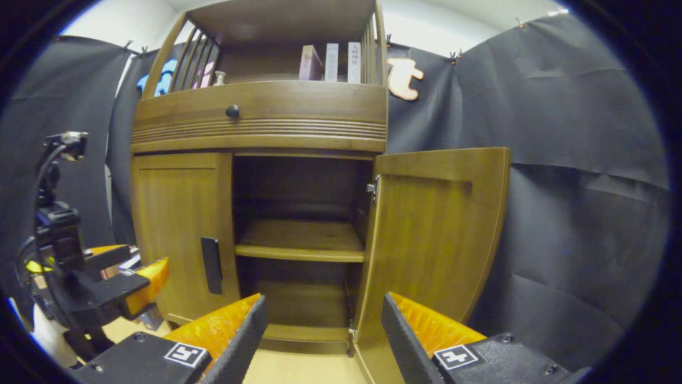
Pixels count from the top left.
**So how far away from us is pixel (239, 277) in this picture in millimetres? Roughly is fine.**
About 449 mm.

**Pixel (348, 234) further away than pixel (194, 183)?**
Yes.

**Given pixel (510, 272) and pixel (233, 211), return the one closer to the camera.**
Pixel (233, 211).

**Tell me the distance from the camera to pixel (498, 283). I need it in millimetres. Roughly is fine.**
About 670 mm.

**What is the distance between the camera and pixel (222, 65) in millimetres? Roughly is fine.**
About 695 mm.

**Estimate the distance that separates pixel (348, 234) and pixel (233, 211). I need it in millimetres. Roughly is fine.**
About 303 mm.

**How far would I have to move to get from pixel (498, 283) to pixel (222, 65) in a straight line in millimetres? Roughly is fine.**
About 1456 mm.

